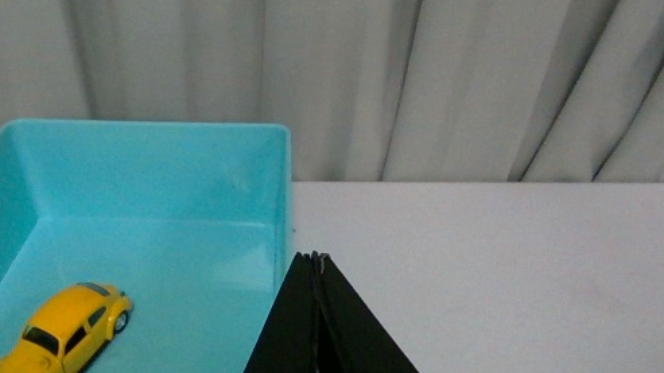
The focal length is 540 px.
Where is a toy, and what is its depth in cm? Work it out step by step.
Location: (86, 314)
Endpoints: (27, 322), (83, 368)
Size in pixels = √((83 − 27)² + (368 − 322)²) = 72 px
True size ≈ 4.7 cm
Depth = focal length × true size / size in pixels = 540 × 4.7 / 72 = 35.2 cm
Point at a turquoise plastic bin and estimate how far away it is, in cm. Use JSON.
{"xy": [167, 210], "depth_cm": 48.8}
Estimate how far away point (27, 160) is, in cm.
46.5
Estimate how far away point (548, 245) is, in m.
0.478
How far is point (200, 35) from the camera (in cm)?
46.4
